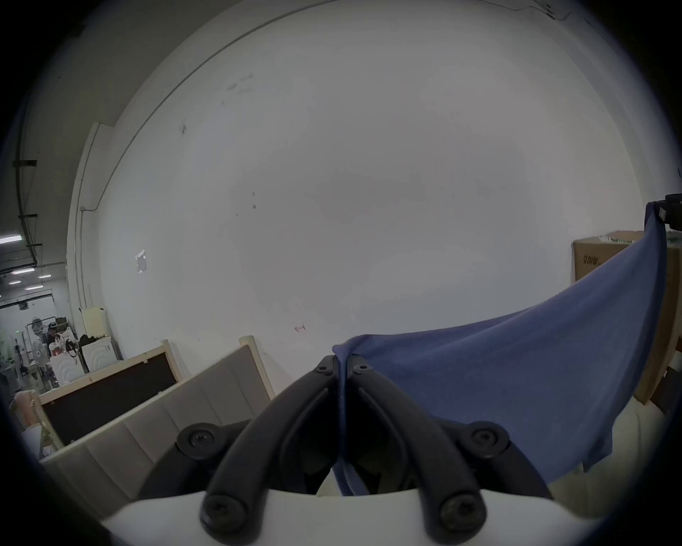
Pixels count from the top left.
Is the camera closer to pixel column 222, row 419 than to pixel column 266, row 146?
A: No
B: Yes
B: Yes
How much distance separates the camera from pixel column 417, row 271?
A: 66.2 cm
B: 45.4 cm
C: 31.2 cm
A: 66.2 cm
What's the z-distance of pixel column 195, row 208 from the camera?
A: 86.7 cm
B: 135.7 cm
A: 86.7 cm
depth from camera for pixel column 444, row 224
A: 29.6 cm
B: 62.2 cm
B: 62.2 cm
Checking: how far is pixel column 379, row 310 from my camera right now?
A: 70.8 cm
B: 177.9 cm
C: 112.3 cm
A: 70.8 cm
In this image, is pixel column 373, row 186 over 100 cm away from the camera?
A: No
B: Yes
A: No
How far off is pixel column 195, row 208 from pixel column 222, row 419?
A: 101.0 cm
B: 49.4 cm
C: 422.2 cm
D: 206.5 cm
A: 101.0 cm
